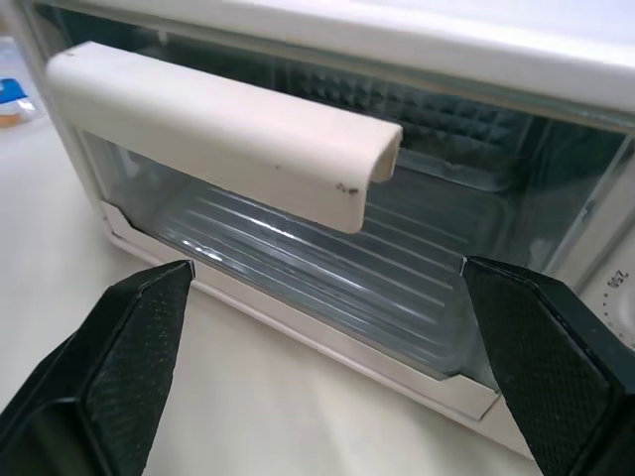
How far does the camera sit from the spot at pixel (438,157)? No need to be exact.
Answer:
~30 cm
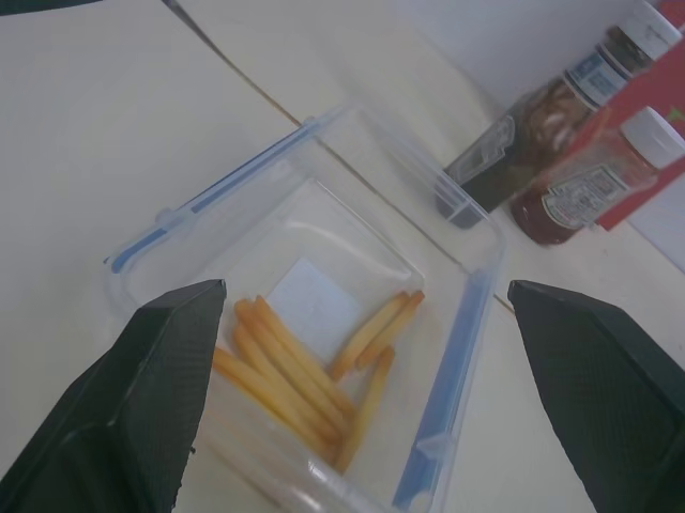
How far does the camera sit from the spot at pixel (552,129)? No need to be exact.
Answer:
~26 cm
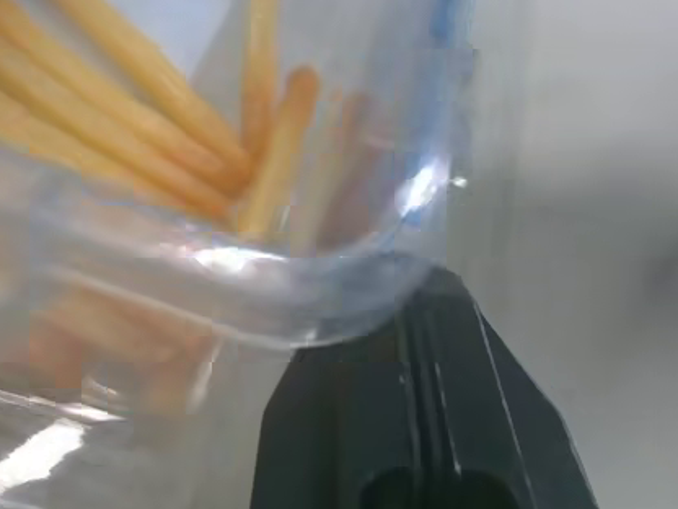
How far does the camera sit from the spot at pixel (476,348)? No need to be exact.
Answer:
~7 cm
